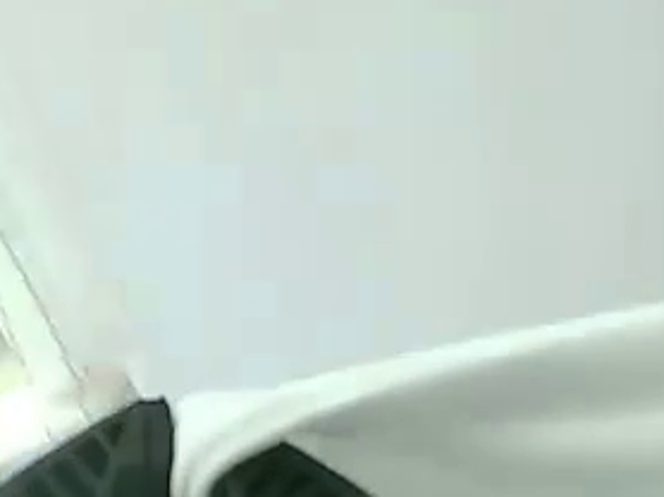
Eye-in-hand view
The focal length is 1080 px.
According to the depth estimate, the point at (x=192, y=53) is 21.5 in from the camera.
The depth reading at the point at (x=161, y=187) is 22.9 in.
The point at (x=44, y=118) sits 23.0 in from the camera.
